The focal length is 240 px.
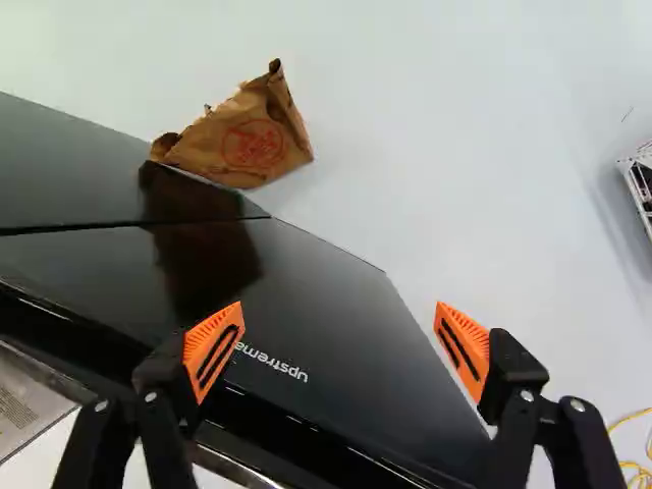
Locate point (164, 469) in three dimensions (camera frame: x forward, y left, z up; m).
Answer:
(0.080, 0.058, -0.072)

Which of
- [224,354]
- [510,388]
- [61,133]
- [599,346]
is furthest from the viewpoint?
[599,346]

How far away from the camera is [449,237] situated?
0.912m

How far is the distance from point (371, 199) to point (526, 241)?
600 millimetres

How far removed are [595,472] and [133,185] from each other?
0.550 m

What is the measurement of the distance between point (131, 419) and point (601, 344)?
1.472 m

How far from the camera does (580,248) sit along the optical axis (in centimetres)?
89.8

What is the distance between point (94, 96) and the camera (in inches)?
34.62

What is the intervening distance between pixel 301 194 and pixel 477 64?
2.461ft

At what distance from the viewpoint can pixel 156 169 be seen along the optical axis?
21.25 inches

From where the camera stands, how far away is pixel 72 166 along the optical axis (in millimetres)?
325

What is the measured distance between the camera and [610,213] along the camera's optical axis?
873 millimetres

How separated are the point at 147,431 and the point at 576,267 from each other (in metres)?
1.282

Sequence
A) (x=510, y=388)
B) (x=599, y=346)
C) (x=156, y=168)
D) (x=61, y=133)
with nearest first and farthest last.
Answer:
(x=510, y=388) → (x=61, y=133) → (x=156, y=168) → (x=599, y=346)

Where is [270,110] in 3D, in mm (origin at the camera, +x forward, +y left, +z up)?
(639, 172, 382)

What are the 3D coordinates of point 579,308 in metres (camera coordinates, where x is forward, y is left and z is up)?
(0.935, -0.952, -0.206)

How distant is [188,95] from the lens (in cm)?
87.1

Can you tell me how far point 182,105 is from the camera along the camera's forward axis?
2.879ft

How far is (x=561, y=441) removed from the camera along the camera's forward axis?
3.85 inches

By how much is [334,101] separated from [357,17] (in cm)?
27.8

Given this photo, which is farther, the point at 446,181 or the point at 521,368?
the point at 446,181

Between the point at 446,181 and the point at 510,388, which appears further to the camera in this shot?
the point at 446,181

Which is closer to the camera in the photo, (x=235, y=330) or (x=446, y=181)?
(x=235, y=330)
